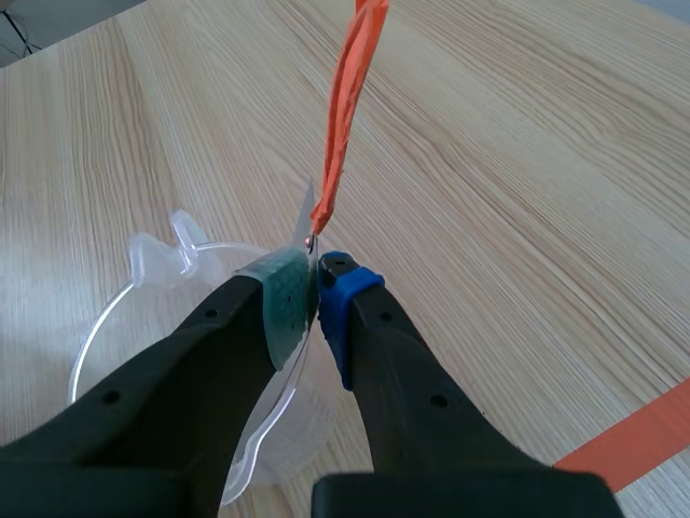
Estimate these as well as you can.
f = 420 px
In this image, the depth of pixel (602, 428) is roughly 7.5in.
In this image, the depth of pixel (228, 93) is roughly 15.7in.
In this image, the depth of pixel (277, 232) is roughly 11.5in.
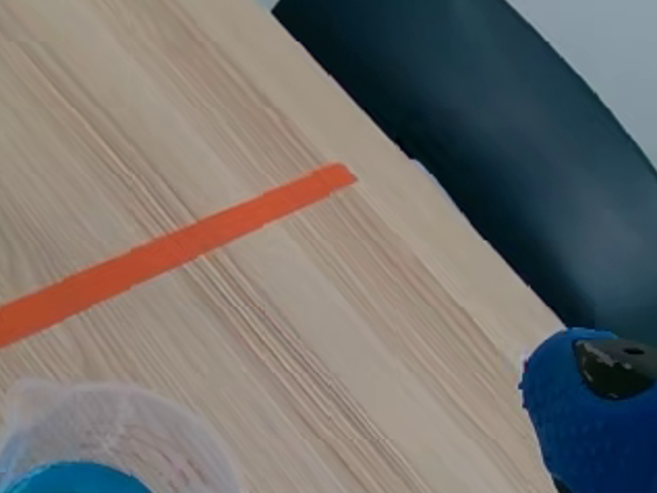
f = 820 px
In this image, the depth of pixel (23, 450) is roughly 11.2in.
In this image, the depth of pixel (359, 125) is roughly 24.7in.
In this image, the depth of pixel (440, 477) is roughly 17.9in.
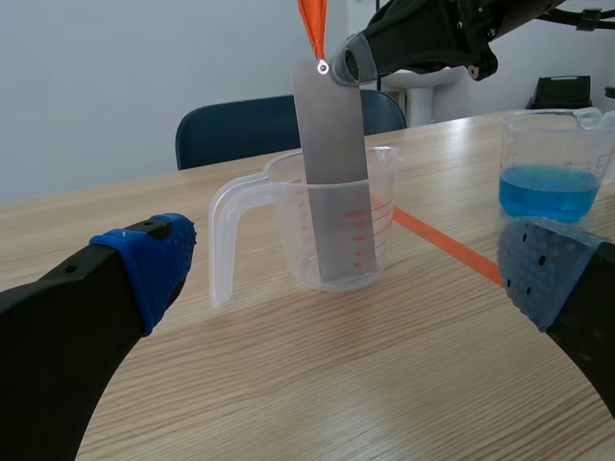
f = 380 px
In this image, the depth of the metal plate at (333, 172) is roughly 9.6in.
In this image, the depth of pixel (331, 77) is roughly 9.0in.
In this image, the depth of pixel (119, 202) is roughly 19.3in.
